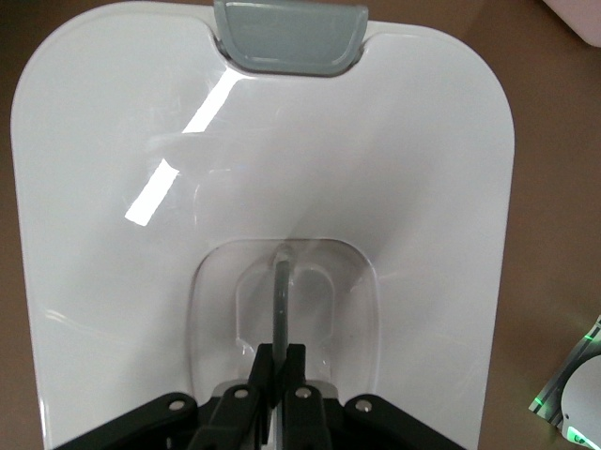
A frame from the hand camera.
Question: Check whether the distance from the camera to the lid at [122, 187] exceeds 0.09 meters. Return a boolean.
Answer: True

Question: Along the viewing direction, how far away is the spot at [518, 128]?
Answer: Looks like 0.493 meters.

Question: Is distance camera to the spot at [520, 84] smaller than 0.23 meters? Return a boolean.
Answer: False

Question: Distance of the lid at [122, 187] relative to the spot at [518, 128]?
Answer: It's about 0.515 meters.

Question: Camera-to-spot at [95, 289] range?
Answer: The spot at [95, 289] sits about 0.165 meters away.

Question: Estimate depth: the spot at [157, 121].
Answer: 0.155 meters.

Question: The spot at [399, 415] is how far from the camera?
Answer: 0.105 meters.

